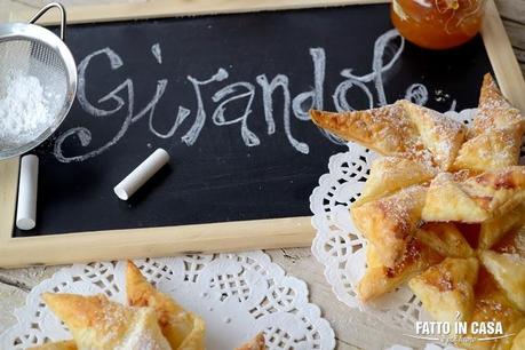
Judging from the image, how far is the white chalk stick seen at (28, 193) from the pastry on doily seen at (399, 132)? Approximately 27.7 cm
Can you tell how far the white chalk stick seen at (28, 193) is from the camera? Approximately 83.4 cm
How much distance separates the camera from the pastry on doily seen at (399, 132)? Approximately 82.2 cm
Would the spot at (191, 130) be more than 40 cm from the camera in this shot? Yes
